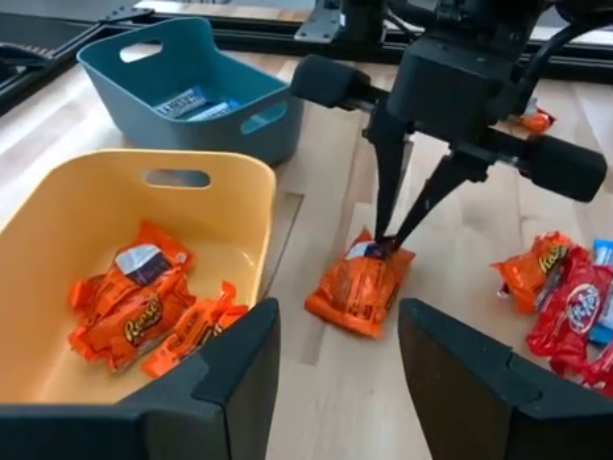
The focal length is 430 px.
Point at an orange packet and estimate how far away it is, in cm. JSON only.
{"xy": [352, 298], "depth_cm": 27.5}
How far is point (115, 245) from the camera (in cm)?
30.5
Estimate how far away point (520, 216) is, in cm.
34.7
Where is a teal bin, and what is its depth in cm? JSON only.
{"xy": [259, 131], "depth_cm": 34.6}
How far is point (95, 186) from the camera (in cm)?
28.3
